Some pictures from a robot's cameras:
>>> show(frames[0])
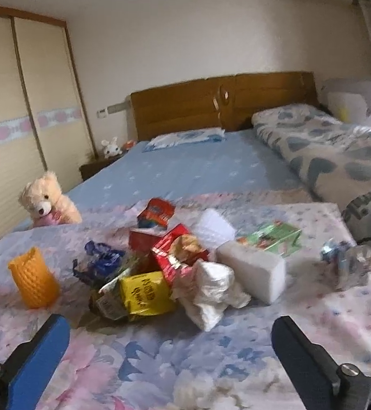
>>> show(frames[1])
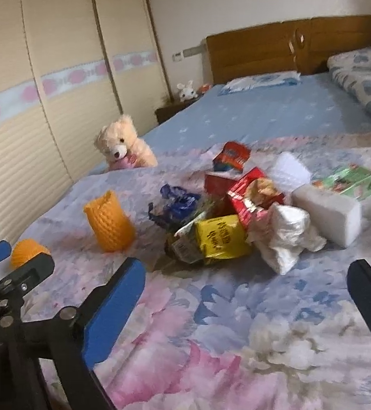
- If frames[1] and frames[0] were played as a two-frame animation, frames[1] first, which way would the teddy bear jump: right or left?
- Left.
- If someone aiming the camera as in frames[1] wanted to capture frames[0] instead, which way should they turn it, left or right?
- Right.
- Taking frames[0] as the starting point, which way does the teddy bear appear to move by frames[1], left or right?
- Right.
